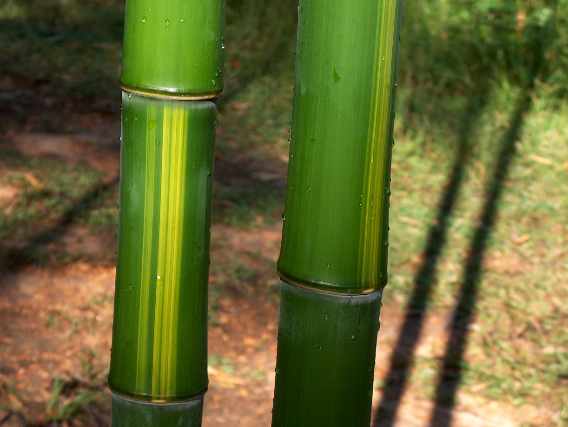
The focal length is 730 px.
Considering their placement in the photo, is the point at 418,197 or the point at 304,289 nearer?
the point at 304,289

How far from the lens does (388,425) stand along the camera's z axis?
2.11m

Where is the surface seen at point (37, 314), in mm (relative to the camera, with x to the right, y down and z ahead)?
(-768, 315, 2282)

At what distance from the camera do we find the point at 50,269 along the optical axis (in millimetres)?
2476

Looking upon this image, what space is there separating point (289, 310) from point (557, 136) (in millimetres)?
3197

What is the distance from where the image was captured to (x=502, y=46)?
4151 mm

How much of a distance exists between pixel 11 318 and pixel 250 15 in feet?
9.71

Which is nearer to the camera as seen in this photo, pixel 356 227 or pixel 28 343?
pixel 356 227

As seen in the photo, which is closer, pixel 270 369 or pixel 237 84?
pixel 270 369

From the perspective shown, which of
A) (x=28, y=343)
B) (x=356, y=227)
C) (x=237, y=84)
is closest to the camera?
(x=356, y=227)

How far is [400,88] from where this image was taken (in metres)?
4.08

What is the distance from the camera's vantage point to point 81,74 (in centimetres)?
409

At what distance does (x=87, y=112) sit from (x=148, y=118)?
3051 mm

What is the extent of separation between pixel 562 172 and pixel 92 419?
8.33 feet

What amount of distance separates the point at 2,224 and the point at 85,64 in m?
1.78

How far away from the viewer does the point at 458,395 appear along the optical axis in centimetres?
226

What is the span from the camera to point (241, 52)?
4.46 m

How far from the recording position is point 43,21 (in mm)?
4708

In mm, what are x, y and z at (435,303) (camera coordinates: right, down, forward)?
(554, 328, 2682)

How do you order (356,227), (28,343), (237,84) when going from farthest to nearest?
(237,84)
(28,343)
(356,227)

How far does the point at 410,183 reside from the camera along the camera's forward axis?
343cm

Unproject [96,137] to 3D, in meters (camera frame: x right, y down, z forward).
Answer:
(-0.89, -0.36, 3.49)

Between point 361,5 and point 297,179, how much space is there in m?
0.20
